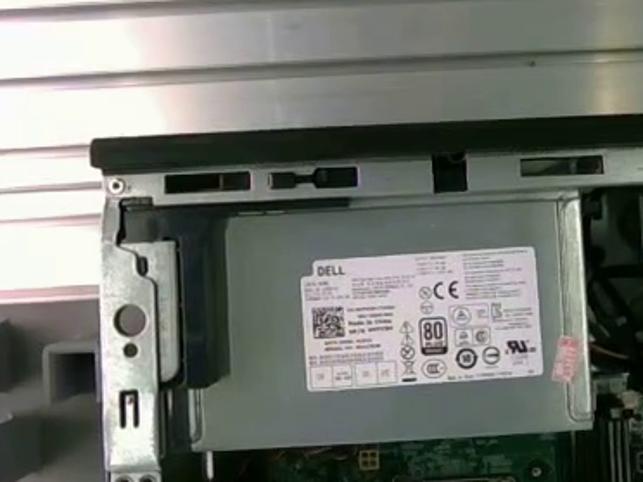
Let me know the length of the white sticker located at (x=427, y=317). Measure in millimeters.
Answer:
about 76 mm
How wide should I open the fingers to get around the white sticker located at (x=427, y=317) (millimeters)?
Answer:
about 42 mm
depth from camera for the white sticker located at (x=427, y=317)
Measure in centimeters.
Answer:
about 22.3 cm
